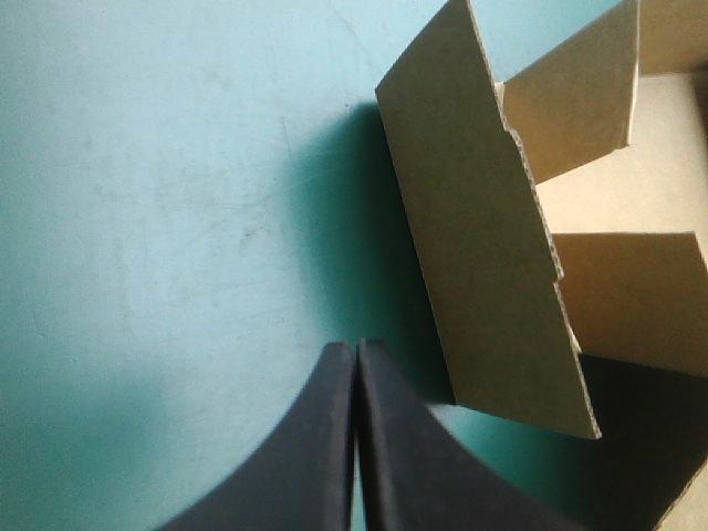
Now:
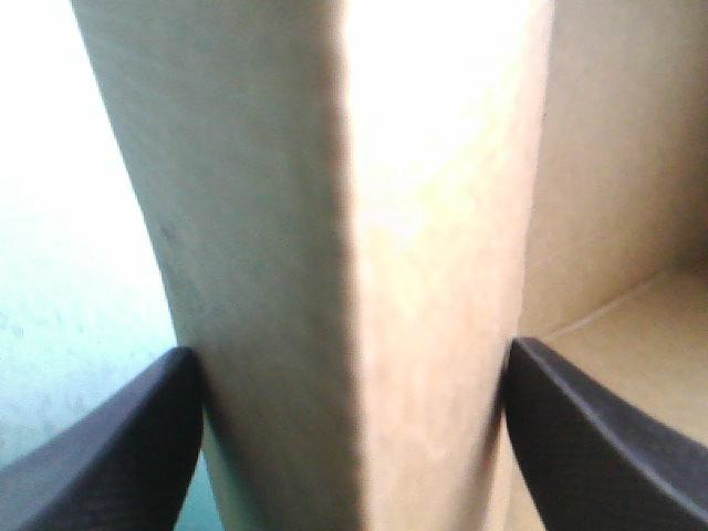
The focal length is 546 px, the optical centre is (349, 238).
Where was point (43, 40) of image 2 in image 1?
out of view
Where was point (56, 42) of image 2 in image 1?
out of view
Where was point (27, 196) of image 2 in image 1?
out of view
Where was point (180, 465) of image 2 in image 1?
on the gripper
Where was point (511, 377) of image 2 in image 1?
on the gripper
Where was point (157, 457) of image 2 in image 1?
on the gripper
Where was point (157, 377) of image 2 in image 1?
on the gripper
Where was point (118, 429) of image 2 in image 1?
on the gripper
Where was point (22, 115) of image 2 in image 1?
out of view
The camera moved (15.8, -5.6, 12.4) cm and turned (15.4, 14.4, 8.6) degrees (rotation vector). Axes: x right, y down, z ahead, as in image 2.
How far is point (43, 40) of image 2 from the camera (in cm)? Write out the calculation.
Match in image 1: out of view, so can't triangulate
Depth by eye ≈ 37.4 cm
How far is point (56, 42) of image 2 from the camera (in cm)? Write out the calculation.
Match in image 1: out of view, so can't triangulate
Depth by eye ≈ 37.9 cm
